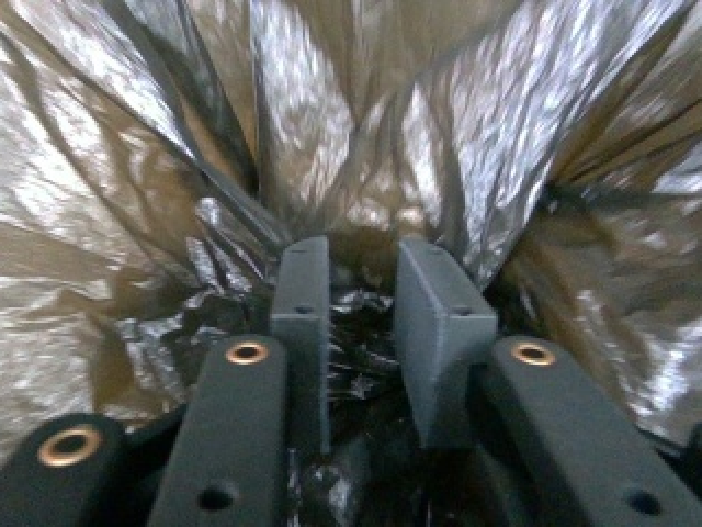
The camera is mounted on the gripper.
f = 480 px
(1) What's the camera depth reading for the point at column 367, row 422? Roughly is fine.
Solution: 98 millimeters
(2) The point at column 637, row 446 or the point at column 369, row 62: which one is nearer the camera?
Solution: the point at column 637, row 446
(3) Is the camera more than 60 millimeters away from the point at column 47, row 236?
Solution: yes
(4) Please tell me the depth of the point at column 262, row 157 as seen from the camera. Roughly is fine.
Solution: 105 millimeters
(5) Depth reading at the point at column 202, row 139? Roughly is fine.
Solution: 100 millimeters
